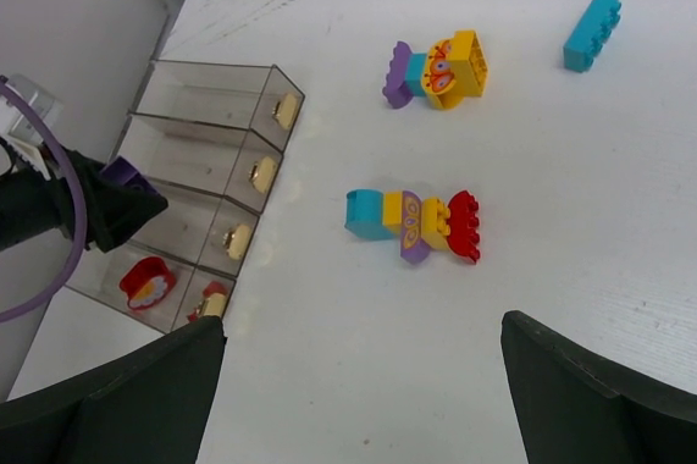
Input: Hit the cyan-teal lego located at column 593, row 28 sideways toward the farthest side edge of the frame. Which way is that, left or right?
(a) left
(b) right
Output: (a) left
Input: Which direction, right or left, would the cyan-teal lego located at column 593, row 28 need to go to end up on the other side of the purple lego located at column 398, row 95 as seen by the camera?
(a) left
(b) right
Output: (a) left
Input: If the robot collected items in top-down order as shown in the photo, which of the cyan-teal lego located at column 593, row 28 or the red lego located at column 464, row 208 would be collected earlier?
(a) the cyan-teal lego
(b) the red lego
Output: (a) the cyan-teal lego
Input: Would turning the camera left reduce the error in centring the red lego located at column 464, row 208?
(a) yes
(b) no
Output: (b) no
